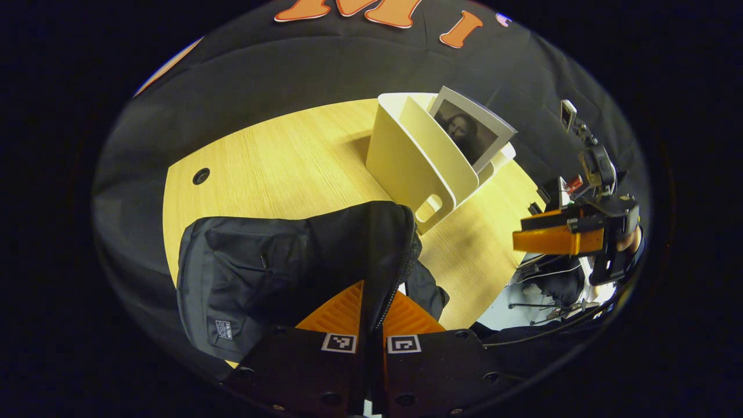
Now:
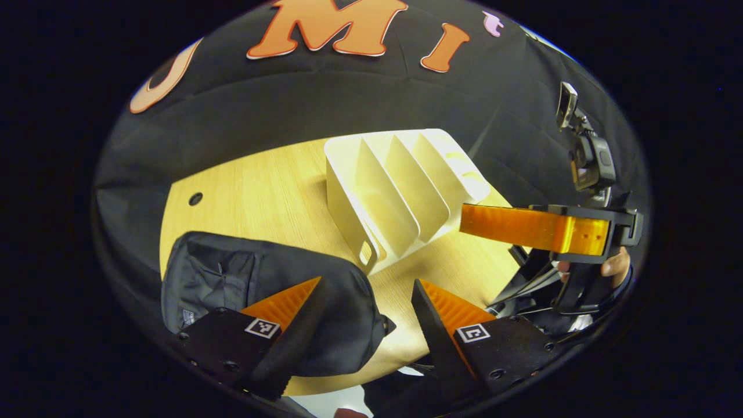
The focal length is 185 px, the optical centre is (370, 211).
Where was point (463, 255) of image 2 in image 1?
[494, 211]
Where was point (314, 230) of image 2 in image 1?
[357, 190]
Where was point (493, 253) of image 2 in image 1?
[515, 208]
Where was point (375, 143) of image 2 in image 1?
[421, 101]
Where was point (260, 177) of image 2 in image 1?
[280, 142]
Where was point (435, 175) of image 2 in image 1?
hidden
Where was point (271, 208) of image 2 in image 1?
[301, 172]
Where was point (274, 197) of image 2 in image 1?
[302, 160]
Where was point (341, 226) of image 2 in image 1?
[388, 183]
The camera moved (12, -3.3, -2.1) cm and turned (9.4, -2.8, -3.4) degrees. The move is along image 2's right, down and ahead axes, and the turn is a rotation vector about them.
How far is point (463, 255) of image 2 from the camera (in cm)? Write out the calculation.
Match in image 1: (494, 211)
Lens distortion: too large to triangulate
Estimated depth ≈ 41.4 cm
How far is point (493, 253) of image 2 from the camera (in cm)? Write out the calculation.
Match in image 1: (515, 208)
Lens distortion: too large to triangulate
Estimated depth ≈ 42.8 cm
